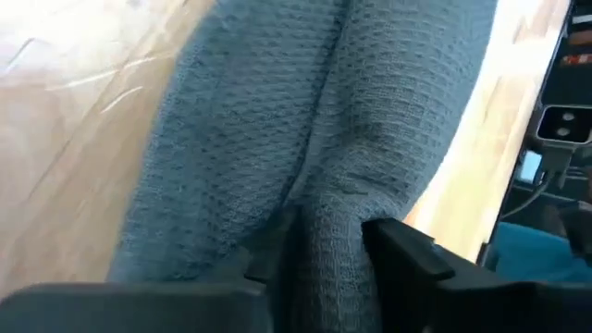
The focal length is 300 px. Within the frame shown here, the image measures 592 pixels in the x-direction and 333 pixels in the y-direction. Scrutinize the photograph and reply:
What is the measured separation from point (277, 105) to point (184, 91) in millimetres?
27

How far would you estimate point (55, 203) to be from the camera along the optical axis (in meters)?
0.07

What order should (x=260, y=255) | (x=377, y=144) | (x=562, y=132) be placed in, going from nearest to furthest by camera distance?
(x=260, y=255) → (x=377, y=144) → (x=562, y=132)

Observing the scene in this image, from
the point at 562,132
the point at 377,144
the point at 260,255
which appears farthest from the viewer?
the point at 562,132

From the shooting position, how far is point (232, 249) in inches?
3.59

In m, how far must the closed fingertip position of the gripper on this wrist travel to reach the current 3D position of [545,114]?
0.35

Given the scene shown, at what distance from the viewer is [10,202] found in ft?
0.23

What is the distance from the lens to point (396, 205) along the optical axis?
91 mm

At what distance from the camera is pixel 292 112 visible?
9.6cm

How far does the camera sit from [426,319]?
6.0 cm

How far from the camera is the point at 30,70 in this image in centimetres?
6.8

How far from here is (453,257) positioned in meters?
0.07

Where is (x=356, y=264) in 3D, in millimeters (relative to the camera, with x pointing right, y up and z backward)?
(15, -25, -79)

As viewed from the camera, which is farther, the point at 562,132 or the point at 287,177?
the point at 562,132

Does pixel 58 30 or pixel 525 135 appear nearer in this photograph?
pixel 58 30

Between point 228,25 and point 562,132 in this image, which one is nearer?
point 228,25

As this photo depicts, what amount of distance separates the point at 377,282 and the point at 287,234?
0.03 meters

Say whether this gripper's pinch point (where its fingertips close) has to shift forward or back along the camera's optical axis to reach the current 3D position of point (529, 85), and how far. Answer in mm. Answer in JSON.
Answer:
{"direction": "forward", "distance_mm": 216}

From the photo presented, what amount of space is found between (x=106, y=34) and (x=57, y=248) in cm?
5.6

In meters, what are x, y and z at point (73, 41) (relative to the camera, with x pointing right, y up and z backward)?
(-0.055, 0.031, -0.072)

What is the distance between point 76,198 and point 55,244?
1.3cm

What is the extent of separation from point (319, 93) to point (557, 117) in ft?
1.17

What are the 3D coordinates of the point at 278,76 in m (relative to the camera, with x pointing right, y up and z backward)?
(-0.006, 0.029, -0.092)

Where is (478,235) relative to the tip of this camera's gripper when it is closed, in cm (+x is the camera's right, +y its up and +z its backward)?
(17.5, -4.8, -19.6)

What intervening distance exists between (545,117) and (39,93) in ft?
1.40

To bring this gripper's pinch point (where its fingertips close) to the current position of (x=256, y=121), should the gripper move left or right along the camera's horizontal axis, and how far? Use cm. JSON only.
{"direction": "left", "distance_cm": 2.3}

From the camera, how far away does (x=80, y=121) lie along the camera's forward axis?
2.97 inches
